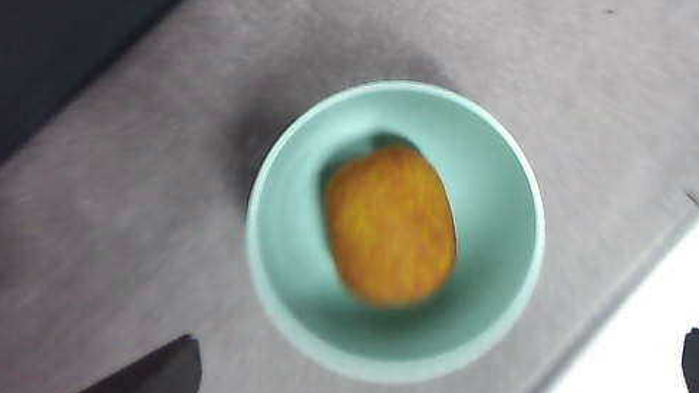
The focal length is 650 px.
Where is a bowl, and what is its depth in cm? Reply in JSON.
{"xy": [283, 278], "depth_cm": 27.0}
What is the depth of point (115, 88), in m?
0.297
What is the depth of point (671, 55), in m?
0.343
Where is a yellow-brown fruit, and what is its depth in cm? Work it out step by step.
Pixel: (389, 224)
Edge pixels: (366, 154), (415, 302)
Size in the image = sqrt((415 - 366)^2 + (302 - 154)^2) = 156 px
Real size: about 6.8 cm
Depth = focal length * real size / size in the image = 650 * 6.8 / 156 = 28.3 cm
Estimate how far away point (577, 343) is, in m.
0.336
